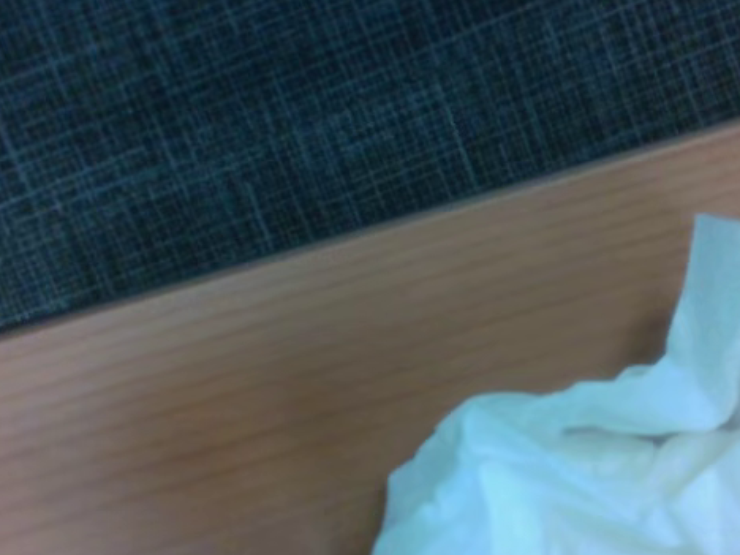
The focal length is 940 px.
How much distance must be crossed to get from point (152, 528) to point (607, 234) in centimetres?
11.9

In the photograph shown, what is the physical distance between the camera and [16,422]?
0.208 metres

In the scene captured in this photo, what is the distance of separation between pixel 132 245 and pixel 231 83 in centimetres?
19.0

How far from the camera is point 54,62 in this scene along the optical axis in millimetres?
944

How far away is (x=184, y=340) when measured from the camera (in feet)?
0.681

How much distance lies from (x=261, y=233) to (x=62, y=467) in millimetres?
762

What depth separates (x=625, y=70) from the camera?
3.211 ft

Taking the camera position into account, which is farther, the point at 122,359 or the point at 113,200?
the point at 113,200

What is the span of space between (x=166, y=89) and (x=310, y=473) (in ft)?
2.617

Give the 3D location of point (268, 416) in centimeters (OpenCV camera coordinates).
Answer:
(-2.2, 3.1, 20.9)

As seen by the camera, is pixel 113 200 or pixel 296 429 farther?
pixel 113 200

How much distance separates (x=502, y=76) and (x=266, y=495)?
32.19 inches

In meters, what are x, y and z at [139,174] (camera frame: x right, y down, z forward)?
(-0.227, -0.101, 0.953)

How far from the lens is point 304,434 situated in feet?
0.688

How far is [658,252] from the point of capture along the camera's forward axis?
209mm

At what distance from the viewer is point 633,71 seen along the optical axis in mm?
979

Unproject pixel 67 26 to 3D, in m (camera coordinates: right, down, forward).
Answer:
(-0.292, -0.243, 0.943)

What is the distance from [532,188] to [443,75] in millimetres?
783

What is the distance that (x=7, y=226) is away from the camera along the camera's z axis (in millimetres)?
948

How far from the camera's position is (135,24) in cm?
94.6

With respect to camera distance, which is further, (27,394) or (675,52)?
(675,52)
